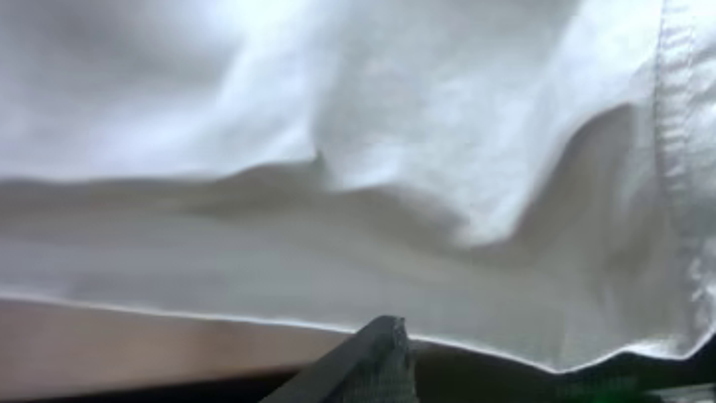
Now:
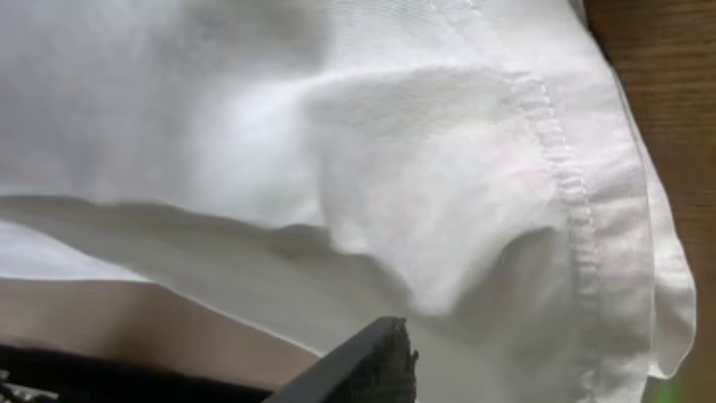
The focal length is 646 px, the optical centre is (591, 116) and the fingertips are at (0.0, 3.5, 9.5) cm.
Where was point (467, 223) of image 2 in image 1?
[551, 113]
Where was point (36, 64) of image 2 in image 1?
out of view
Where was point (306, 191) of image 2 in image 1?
[294, 110]
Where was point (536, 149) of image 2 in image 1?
out of view
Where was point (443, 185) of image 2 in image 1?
[545, 65]
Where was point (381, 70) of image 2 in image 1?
out of view
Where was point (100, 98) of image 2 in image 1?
out of view
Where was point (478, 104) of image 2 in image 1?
out of view
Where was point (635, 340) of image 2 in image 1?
out of view
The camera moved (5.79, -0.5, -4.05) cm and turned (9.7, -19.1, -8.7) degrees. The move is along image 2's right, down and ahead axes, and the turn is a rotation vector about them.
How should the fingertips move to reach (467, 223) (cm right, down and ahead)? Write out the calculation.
Same point in image 1: (551, 113)
Lens distortion: small
With the camera's turn undone = (551, 113) rotated by (-9.7, 19.1, 8.7) degrees = (764, 237)
Disparity in x = 764 - 467 = 297 px
Pixels from centre = 764 - 591 = 173 px
Depth = (focal length * move right - pixels from centre * move ahead) / disparity = (646 * 5.79 - 173 * (-4.05)) / 297 = (3740.34 - (-700.65)) / 297 = 4440.99 / 297 = 15.0 cm
Right of the camera = (x - centre x) * depth / focal length = (467 - 591) * 15.0 / 646 = -2.9 cm
Down from the camera = (y - centre y) * depth / focal length = (223 - 116) * 15.0 / 646 = 2.5 cm
Offset = (right, down, depth) - fingertips = (-2.9, 2.5, 15.0) - (0.0, 3.5, 9.5) = (-2.9, -1.0, 5.5) cm
If I closed now, would that point be between the fingertips? no
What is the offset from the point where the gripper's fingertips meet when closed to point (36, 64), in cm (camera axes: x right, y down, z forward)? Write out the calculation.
Same point in image 1: out of view, so can't triangulate
Estimated depth ~ 14.6 cm
Right of the camera ~ -12.7 cm
Down from the camera ~ -1.2 cm
Offset = (right, down, depth) - fingertips = (-12.7, -1.2, 14.6) - (0.0, 3.5, 9.5) = (-12.7, -4.7, 5.1) cm
If I closed now, would that point be between the fingertips? no
